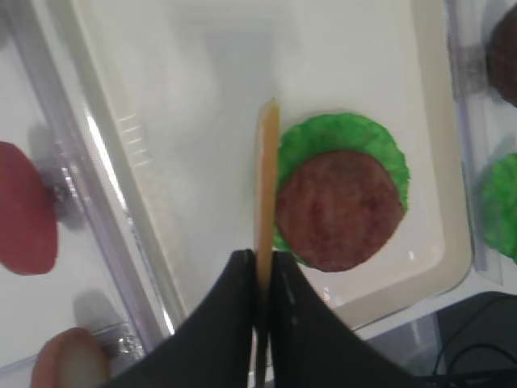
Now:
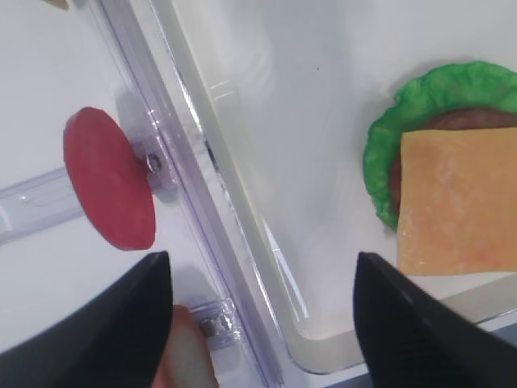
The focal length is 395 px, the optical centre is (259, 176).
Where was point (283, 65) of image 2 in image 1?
[186, 107]
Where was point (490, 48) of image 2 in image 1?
[358, 102]
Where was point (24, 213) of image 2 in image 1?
out of view
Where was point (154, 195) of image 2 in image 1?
[60, 222]
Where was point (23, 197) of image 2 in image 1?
out of view
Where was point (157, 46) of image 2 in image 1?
[68, 84]
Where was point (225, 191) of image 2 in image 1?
[129, 218]
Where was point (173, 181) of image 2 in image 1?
[78, 210]
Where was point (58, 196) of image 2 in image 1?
out of view
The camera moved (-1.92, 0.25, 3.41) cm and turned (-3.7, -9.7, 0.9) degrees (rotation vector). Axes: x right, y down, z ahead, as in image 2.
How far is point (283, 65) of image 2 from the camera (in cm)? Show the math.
Same point in image 1: (186, 107)
Lens distortion: small
With the camera's turn undone = (186, 107) rotated by (3.7, 9.7, -0.9) degrees = (252, 82)
Disparity in x = 252 - 283 = -31 px
Pixels from centre = 252 - 259 = -7 px
Depth = (focal length * move right - pixels from centre * move ahead) / disparity = (395 * (-1.92) - (-7) * 3.41) / (-31) = (-758.4 - (-23.87)) / (-31) = -734.53 / (-31) = 23.7 cm
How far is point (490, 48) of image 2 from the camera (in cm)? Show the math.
Same point in image 1: (358, 102)
Lens distortion: small
With the camera's turn undone = (358, 102) rotated by (3.7, 9.7, -0.9) degrees = (434, 68)
Disparity in x = 434 - 490 = -56 px
Pixels from centre = 434 - 259 = 175 px
Depth = (focal length * move right - pixels from centre * move ahead) / disparity = (395 * (-1.92) - 175 * 3.41) / (-56) = (-758.4 - 596.75) / (-56) = -1355.15 / (-56) = 24.2 cm
